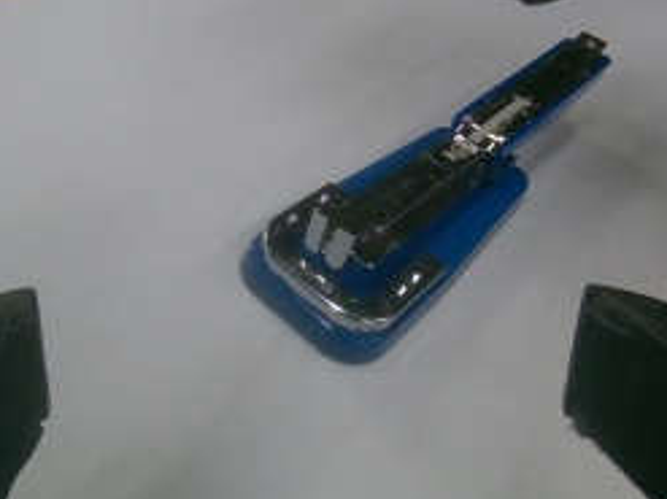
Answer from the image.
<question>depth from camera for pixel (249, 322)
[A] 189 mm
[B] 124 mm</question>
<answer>[A]</answer>
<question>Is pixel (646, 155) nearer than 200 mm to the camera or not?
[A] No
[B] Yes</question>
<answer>[A]</answer>
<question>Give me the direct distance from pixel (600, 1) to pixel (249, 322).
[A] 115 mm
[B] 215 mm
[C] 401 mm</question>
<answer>[C]</answer>
